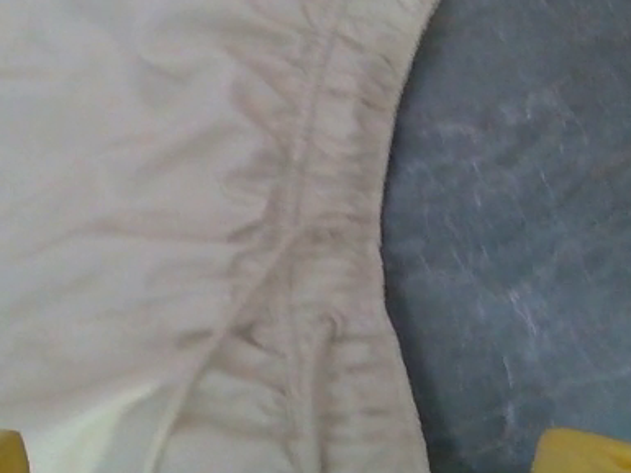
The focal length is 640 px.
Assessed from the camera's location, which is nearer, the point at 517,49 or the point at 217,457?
the point at 217,457

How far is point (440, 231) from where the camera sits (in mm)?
274

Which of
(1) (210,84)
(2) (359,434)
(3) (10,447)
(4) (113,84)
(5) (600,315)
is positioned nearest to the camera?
(3) (10,447)

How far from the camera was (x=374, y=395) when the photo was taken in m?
0.217

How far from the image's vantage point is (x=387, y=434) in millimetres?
216

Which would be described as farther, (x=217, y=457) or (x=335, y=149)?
(x=335, y=149)

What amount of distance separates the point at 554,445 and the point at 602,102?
21.5 centimetres

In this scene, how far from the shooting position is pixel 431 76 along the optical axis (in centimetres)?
29.3

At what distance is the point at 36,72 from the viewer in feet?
1.108

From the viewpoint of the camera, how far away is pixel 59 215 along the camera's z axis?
1.000 ft

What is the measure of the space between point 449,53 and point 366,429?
17.3cm

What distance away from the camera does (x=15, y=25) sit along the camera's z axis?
35.6 cm

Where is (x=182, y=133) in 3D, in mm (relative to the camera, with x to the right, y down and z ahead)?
(-60, -47, 286)

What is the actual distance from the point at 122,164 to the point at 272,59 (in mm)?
86

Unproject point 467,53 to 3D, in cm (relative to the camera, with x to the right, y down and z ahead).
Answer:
(6.9, -8.3, 29.1)

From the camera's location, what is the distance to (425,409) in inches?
10.14

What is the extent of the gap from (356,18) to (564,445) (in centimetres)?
23.4

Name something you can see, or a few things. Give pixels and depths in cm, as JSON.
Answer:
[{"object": "waistband", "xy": [313, 243], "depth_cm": 25.6}]
